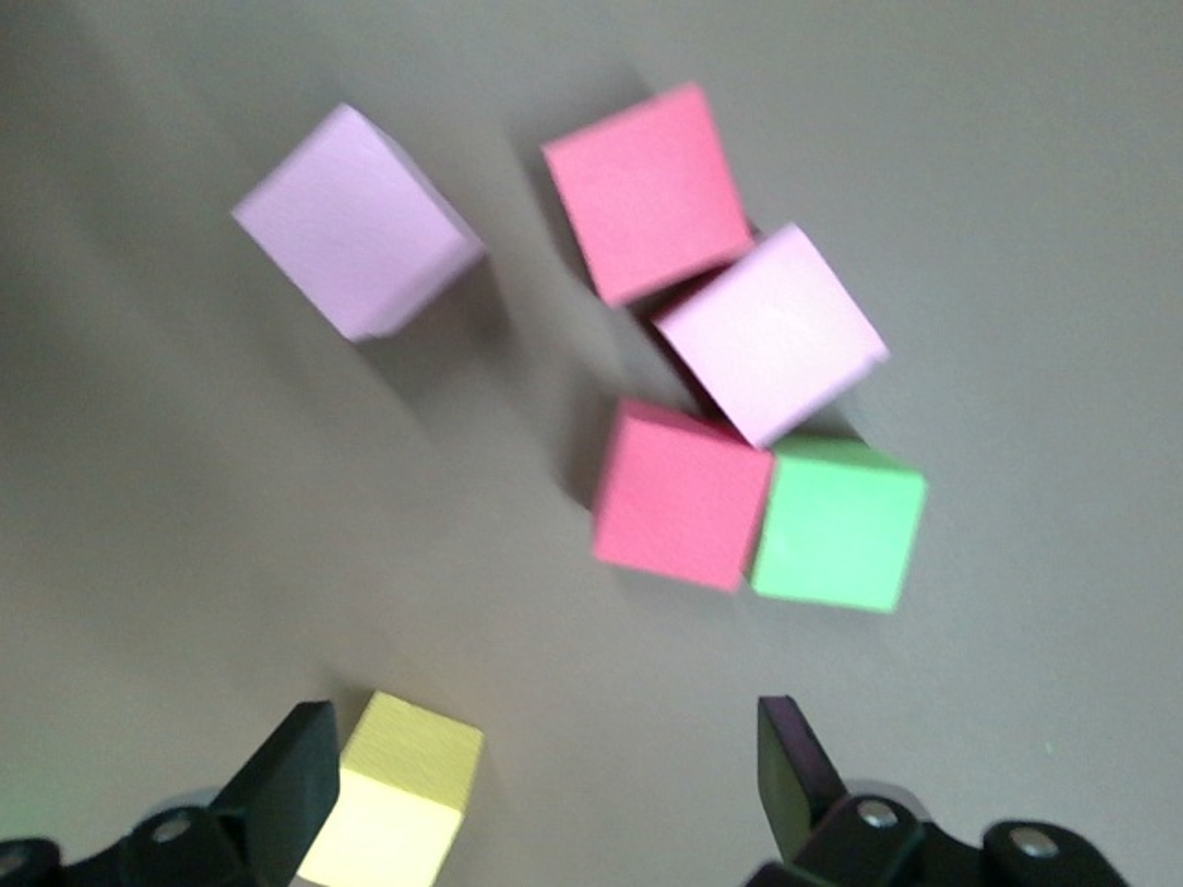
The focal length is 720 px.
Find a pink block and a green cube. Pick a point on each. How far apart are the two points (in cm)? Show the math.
Pink block: at (642, 176), depth ≈ 25.6 cm
Green cube: at (843, 503), depth ≈ 28.0 cm
Gap in the image plane ≈ 14.4 cm
Depth gap = 28.0 − 25.6 = 2.4 cm
Total distance = √(gap in the image plane² + depth gap²) = √(14.4² + 2.4²) = 14.6 cm
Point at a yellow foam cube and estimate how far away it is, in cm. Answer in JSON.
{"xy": [409, 758], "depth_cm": 33.5}
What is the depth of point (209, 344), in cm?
32.8
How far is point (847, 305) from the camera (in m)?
0.265
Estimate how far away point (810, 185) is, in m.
0.312
